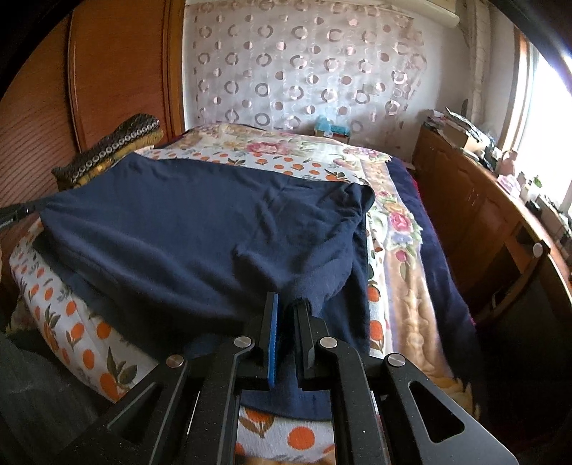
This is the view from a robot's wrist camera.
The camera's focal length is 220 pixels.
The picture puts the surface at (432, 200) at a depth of 1.45 m.
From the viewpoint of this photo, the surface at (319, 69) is 1.45 m away.
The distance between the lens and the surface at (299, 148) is 1.25 m.
